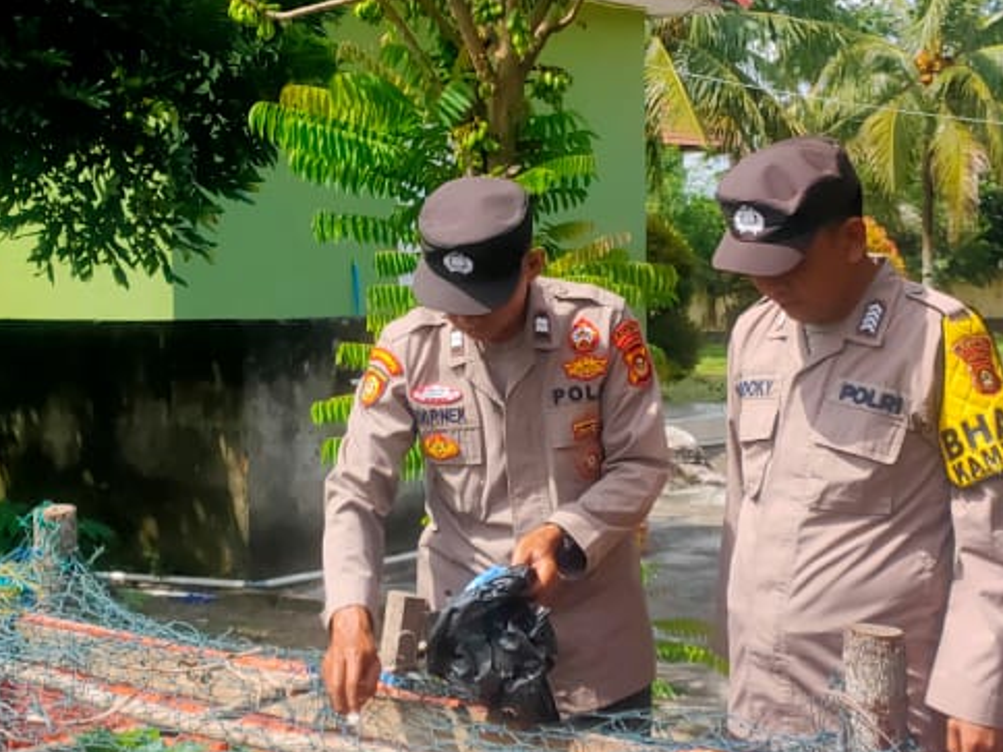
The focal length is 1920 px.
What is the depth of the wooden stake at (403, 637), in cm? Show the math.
Opposite edges: (409, 592), (399, 675)
Physical size ≈ 14.4 cm
Apparent size = sqrt((409 - 399)^2 + (675 - 592)^2) = 84 px
Distance from the camera = focal length * physical size / apparent size = 1920 * 14.4 / 84 = 329.1 cm
